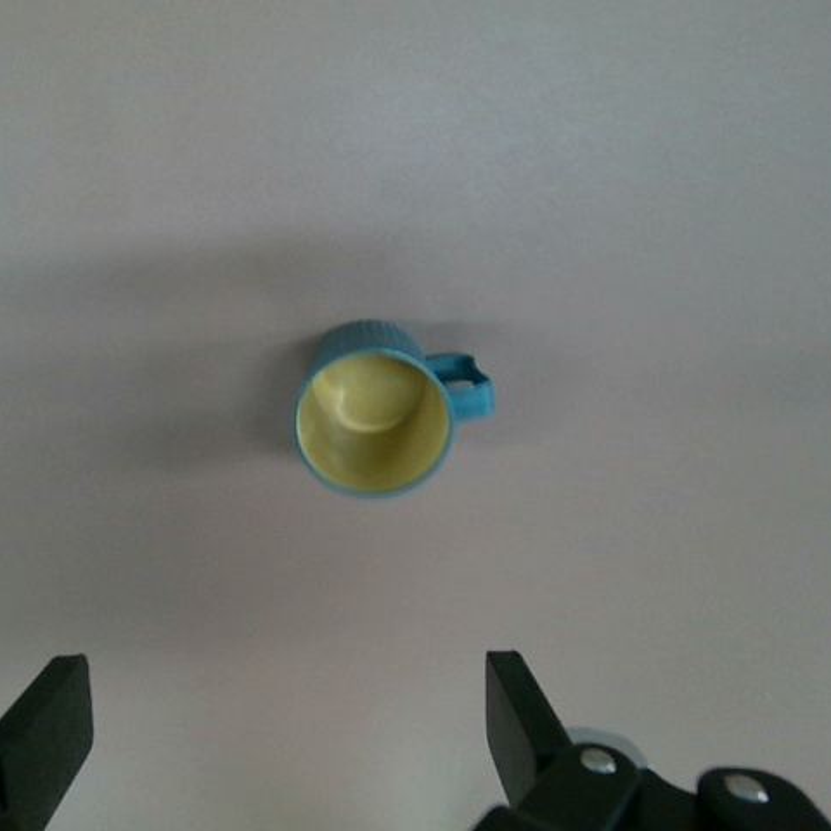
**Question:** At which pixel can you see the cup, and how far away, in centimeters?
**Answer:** 374,407, 43.5 centimeters

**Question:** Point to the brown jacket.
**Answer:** I don't see any brown jacket in this image.

